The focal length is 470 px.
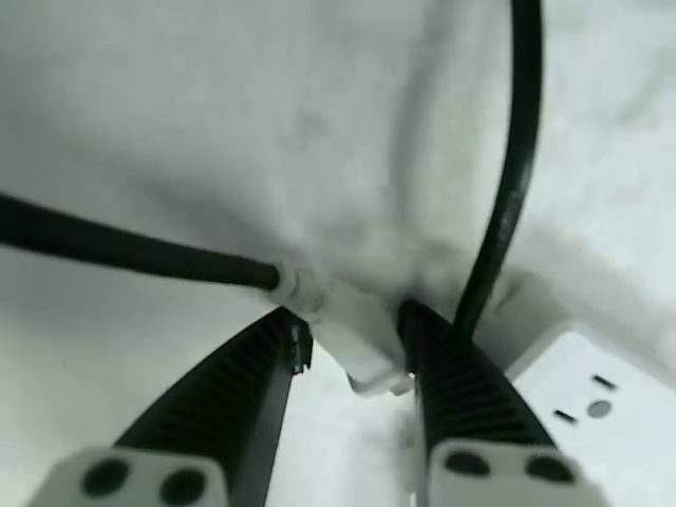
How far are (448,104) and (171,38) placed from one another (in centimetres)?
5.6

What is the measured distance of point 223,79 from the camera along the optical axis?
0.10 meters

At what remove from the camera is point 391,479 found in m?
0.15

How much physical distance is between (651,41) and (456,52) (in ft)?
0.12

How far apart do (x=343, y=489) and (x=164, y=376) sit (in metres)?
0.07

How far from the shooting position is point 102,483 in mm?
72

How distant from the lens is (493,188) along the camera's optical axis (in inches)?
4.15

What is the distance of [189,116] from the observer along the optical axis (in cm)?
9.8

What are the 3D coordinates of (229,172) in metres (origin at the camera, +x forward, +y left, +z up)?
(0.104, 0.026, 0.018)

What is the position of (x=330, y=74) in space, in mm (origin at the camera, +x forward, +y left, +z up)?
(95, 4, 36)

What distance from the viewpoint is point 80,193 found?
0.11 meters

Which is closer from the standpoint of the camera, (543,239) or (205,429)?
(205,429)

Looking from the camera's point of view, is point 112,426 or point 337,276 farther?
point 112,426

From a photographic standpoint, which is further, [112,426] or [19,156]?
[112,426]

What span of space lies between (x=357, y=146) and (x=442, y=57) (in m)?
0.02

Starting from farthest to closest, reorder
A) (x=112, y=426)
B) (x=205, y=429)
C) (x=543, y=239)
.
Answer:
(x=112, y=426) → (x=543, y=239) → (x=205, y=429)

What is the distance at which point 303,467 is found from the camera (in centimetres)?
14.5

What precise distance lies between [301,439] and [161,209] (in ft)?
0.26

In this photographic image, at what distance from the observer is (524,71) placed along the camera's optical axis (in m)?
0.08

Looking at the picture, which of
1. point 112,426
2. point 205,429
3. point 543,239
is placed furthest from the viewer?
point 112,426

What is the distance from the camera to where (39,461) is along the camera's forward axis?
14.4 centimetres

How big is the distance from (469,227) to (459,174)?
0.01 metres

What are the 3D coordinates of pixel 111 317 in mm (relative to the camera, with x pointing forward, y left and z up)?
(122, 60, -16)
